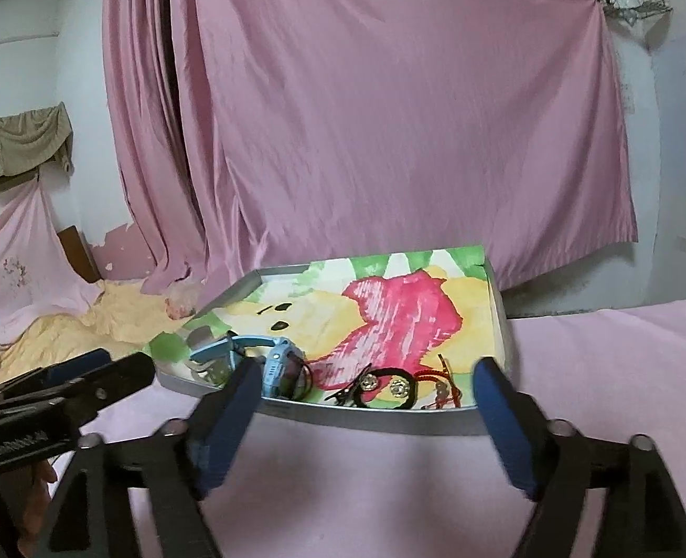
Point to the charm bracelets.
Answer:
(395,385)

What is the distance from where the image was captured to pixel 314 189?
1.00 m

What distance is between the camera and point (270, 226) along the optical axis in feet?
3.36

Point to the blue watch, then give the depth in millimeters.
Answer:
(283, 364), 239 millimeters

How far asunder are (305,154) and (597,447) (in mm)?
1039

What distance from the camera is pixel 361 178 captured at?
3.186ft

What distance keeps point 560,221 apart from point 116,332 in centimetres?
184.0

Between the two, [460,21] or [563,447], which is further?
[460,21]

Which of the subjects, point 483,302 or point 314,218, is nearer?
point 483,302

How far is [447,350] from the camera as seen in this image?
0.28 m

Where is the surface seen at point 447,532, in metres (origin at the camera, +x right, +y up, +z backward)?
(0.056, -0.143, -0.133)

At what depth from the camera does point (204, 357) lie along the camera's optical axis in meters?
0.28

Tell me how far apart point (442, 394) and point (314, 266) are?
0.916ft

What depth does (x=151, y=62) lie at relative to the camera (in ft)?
3.40

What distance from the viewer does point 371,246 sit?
1.02 metres

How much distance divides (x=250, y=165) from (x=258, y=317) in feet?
2.46

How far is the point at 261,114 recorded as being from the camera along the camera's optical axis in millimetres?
945

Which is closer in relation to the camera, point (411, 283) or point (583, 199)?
point (411, 283)

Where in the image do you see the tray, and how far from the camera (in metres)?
(373, 419), 0.202 metres

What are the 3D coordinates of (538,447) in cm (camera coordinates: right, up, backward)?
(4.7, -4.2, -6.1)
